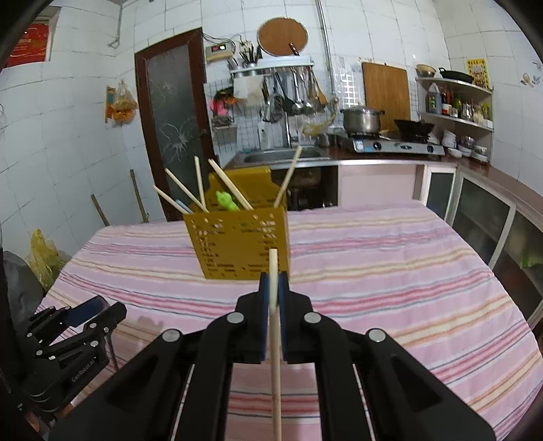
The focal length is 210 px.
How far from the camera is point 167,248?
1.441ft

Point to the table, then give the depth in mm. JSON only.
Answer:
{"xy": [407, 271], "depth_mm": 290}

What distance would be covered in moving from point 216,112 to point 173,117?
0.400 meters

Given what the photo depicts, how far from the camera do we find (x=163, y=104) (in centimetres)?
136.3

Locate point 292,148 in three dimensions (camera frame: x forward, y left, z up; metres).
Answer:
(1.427, -0.141, 0.535)

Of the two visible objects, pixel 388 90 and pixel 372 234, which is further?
pixel 388 90

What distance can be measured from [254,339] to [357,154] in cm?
120.4

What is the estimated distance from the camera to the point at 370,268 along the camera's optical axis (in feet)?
1.042

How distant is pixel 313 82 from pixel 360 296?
1474 mm

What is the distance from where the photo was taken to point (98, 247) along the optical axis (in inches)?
18.38

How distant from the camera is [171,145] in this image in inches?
60.66

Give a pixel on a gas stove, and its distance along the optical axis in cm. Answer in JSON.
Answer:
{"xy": [394, 146], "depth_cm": 101.3}

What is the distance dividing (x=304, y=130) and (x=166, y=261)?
52.64 inches

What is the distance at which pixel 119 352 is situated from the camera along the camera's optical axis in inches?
8.06

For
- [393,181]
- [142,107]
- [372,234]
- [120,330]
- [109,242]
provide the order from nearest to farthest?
1. [120,330]
2. [372,234]
3. [109,242]
4. [393,181]
5. [142,107]

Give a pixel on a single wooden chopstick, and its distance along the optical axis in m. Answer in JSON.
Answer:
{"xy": [274, 326], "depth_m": 0.112}

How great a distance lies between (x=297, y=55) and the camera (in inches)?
45.53

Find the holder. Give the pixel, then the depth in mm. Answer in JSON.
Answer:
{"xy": [238, 244], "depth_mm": 308}

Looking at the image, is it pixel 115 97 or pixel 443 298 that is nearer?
pixel 443 298

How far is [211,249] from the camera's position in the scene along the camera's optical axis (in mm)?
320

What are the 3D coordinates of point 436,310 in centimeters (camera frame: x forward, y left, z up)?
(20.9, -23.4, -12.4)
